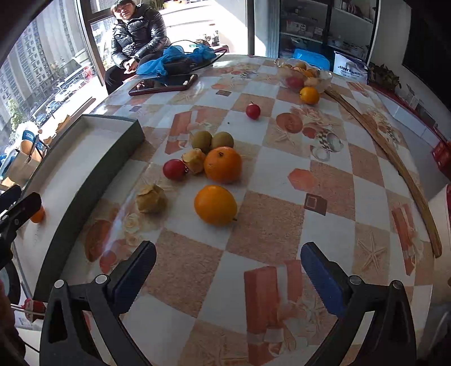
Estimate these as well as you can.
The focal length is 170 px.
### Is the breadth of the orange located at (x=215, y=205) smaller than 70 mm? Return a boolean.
true

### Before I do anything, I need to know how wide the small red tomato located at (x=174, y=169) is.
~24 mm

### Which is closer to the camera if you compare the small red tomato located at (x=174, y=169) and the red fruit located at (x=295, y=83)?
the small red tomato

